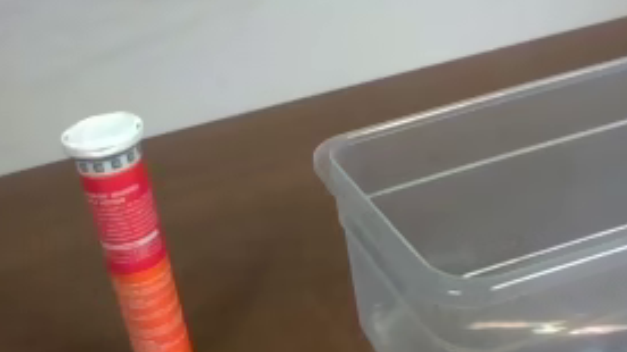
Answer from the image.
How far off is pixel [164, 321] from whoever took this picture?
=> 13.1 inches
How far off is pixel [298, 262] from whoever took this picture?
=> 17.2 inches
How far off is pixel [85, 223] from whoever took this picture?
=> 20.2 inches
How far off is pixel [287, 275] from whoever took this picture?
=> 16.8 inches
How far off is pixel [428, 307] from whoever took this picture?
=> 9.9 inches
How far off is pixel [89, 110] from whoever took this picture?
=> 24.0 inches
